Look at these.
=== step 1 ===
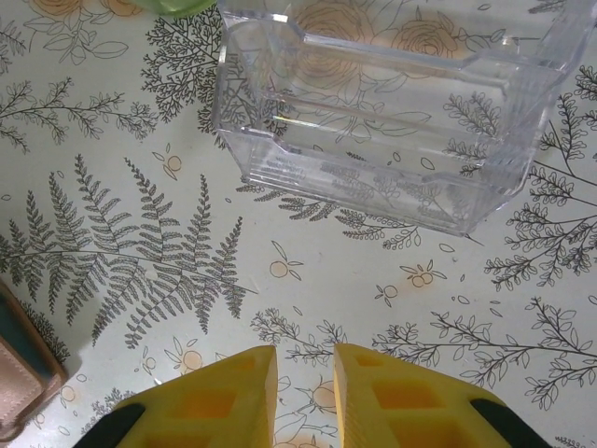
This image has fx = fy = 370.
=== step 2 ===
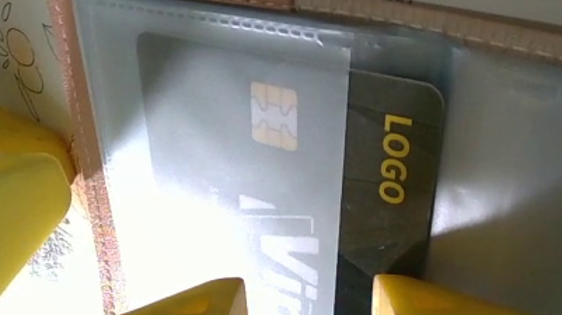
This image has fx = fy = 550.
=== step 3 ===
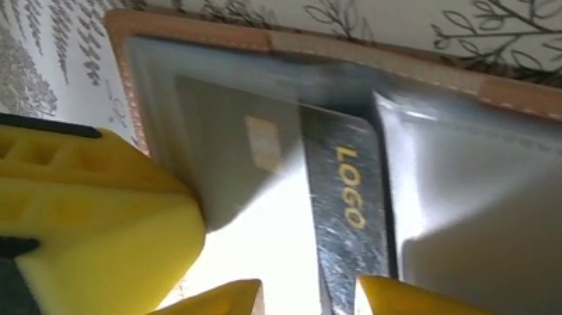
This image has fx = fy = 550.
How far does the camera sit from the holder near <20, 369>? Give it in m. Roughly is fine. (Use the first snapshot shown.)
I'd say 0.19 m.
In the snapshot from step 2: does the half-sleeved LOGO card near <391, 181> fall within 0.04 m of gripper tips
yes
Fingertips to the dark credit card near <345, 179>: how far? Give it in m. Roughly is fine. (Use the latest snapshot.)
The gap is 0.02 m.
